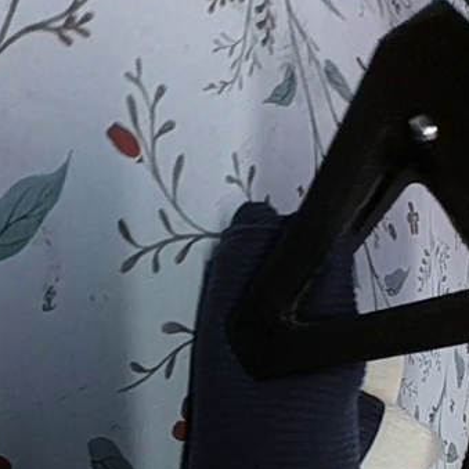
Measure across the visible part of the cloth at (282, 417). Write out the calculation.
True span ≈ 4.2 cm
Edges: (192, 415), (358, 420)
Span in pixels = sqrt((358 - 192)^2 + (420 - 415)^2) = 166 px
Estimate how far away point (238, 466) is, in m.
0.105
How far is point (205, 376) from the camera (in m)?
0.119
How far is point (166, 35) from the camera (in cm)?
12.2
